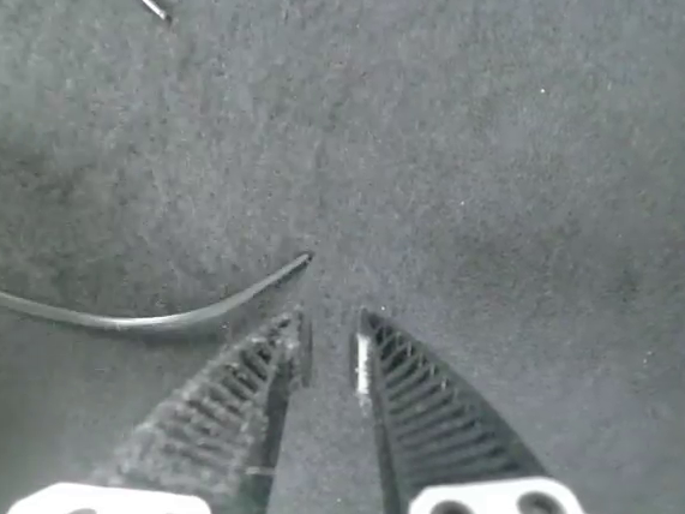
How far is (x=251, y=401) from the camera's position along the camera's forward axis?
0.103 meters

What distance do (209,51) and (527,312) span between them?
0.137 meters

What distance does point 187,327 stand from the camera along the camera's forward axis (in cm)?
19.2

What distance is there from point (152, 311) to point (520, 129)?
0.454 ft

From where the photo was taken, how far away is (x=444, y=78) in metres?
0.174

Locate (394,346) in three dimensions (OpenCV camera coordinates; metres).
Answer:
(0.012, 0.020, 0.123)

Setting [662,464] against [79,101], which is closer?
[79,101]

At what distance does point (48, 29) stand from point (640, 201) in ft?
0.651

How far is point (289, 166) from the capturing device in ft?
0.591

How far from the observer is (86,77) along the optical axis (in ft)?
0.571

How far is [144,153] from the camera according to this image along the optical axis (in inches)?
7.05

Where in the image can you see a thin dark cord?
(151,320)

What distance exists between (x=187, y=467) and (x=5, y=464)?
0.520 ft

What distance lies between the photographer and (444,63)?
0.568 feet

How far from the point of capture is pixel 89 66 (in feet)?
0.568

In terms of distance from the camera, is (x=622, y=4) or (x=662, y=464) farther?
(x=662, y=464)

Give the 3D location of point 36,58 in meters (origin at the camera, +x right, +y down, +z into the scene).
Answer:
(-0.096, -0.062, 0.173)
